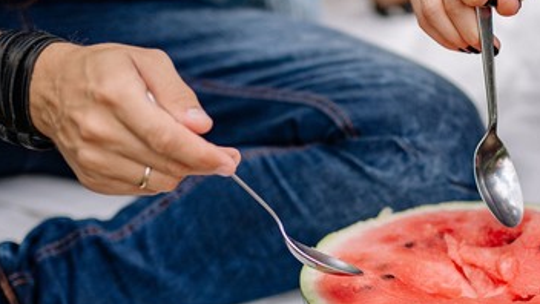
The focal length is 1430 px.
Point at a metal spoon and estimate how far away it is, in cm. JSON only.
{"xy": [493, 146], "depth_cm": 98.7}
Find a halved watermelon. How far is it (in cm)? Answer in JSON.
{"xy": [464, 280], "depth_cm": 92.6}
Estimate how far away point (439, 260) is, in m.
0.934
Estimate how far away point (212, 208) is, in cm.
110.6
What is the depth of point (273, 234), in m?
1.121
